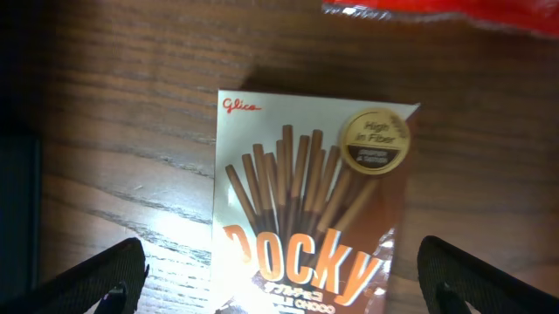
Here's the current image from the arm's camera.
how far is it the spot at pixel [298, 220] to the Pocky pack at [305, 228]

0.4 cm

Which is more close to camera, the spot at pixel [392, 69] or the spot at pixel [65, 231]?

the spot at pixel [392, 69]

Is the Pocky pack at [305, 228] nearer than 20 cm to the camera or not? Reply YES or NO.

YES

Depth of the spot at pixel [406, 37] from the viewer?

12.5 cm

